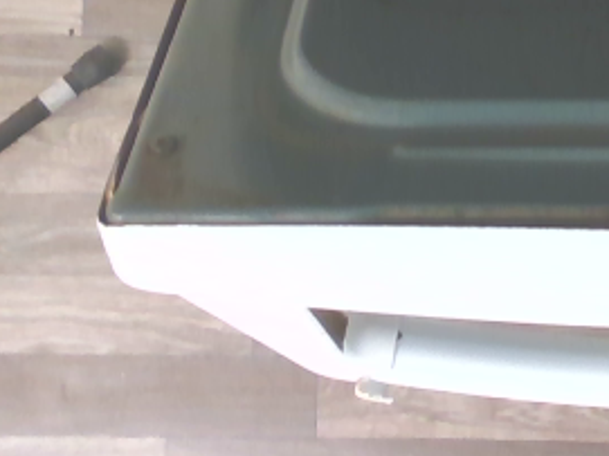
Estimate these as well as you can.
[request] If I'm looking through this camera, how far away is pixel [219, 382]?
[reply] 1163 mm
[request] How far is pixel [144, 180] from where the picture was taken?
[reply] 436 mm
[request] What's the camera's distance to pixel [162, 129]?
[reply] 452 mm
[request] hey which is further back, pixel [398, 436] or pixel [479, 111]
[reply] pixel [398, 436]
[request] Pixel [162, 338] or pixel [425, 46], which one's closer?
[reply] pixel [425, 46]
